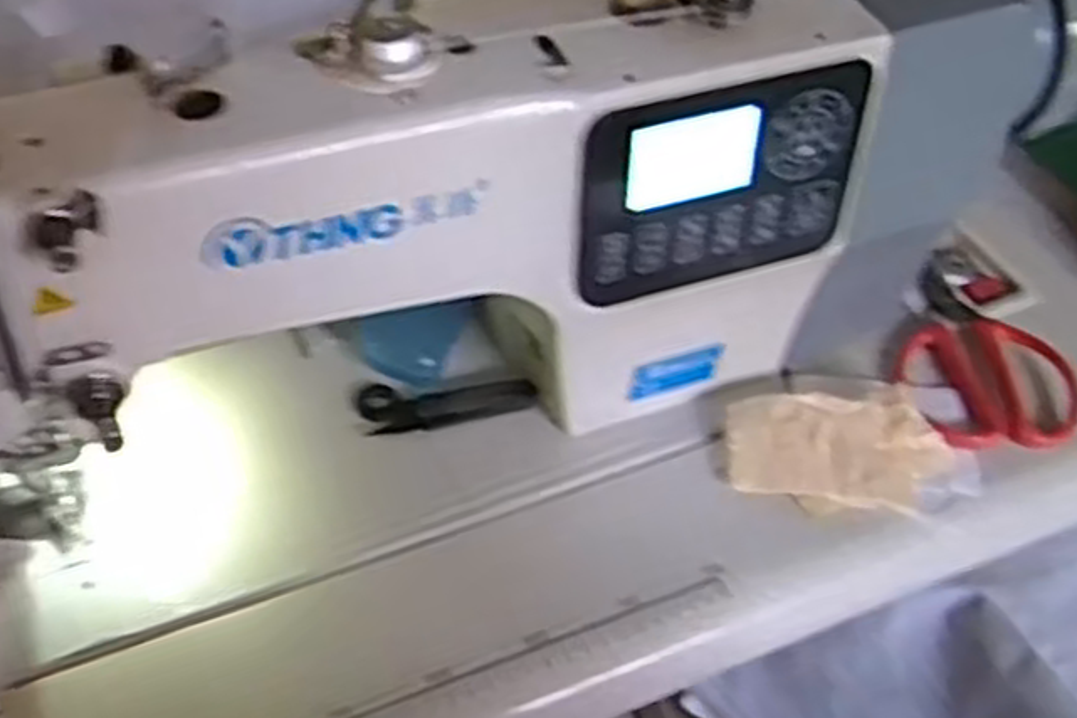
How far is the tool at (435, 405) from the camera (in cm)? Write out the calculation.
Edge pixels: (354, 408), (538, 401)
Physical span across the line of sight ≈ 10.8 cm
Span in the image = √((538 − 354)² + (408 − 401)²) = 184 px
Focal length ≈ 1160 px
Distance = focal length × physical span ÷ span in the image = 1160 × 10.8 ÷ 184 = 68.1 cm
